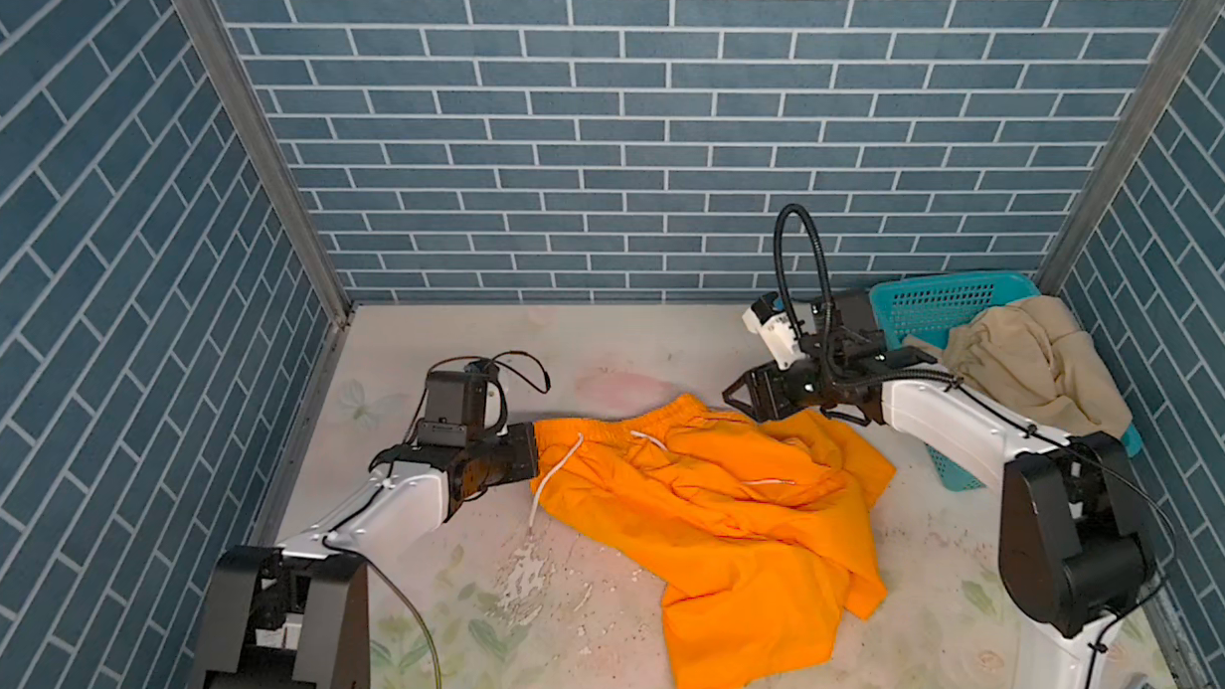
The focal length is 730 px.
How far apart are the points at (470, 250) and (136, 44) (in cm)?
50.8
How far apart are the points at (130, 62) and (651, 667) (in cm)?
89.2
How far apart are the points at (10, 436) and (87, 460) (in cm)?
9.5
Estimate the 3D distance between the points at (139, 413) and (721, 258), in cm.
81.5
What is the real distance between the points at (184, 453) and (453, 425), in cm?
38.7
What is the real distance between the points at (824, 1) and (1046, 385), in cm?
60.4
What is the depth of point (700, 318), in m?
1.244
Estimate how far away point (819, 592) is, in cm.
86.8
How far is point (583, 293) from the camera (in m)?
1.285
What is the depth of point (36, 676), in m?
0.658
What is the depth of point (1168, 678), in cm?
86.0
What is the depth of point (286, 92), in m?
0.997
